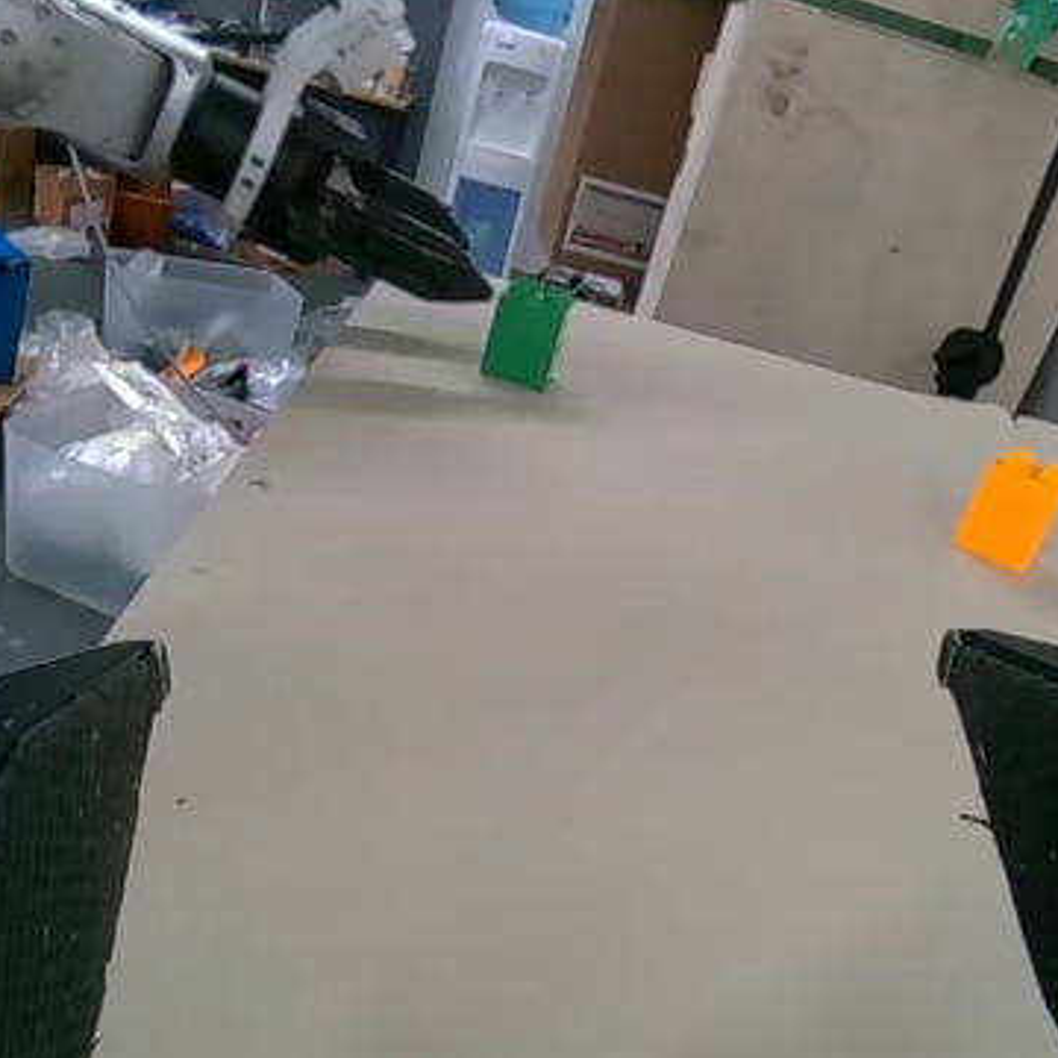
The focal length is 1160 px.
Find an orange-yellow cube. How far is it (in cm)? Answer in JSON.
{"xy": [1012, 515], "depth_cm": 47.6}
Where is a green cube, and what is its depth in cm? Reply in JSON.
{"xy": [530, 318], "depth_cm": 51.5}
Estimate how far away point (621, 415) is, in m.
0.537
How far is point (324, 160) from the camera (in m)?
0.482
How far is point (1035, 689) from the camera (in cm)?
8.8
